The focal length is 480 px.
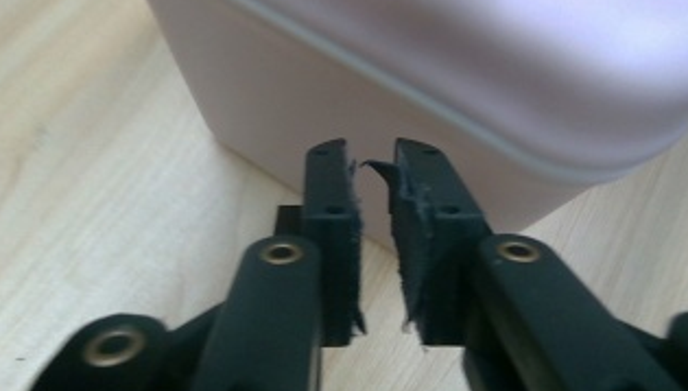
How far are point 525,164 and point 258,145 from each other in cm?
13.2

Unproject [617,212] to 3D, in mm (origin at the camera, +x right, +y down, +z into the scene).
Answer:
(133, 8, 232)

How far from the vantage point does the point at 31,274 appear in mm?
209

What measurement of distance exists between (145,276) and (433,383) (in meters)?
0.13

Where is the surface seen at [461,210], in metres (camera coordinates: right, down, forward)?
(0.020, 0.003, 0.080)

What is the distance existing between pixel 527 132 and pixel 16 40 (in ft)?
0.92

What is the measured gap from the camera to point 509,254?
0.07 metres

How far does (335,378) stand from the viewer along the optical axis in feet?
0.66

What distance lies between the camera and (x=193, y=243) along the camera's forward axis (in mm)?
217

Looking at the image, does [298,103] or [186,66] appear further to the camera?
[186,66]

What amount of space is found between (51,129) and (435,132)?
217mm

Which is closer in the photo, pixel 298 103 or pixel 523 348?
pixel 523 348

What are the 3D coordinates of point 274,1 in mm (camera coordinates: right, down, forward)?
(-13, -37, 89)

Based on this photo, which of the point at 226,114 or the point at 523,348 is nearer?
the point at 523,348

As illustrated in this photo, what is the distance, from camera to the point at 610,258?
22.3 centimetres

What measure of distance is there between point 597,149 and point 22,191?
242mm

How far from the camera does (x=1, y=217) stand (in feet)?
0.71

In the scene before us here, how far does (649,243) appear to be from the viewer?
0.746ft

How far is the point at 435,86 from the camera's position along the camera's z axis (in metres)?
0.08

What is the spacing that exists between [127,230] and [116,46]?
0.10 metres

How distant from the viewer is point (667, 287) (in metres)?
0.22

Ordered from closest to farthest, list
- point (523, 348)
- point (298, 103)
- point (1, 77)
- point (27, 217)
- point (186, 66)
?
1. point (523, 348)
2. point (298, 103)
3. point (186, 66)
4. point (27, 217)
5. point (1, 77)

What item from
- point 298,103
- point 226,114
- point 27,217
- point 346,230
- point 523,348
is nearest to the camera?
point 523,348
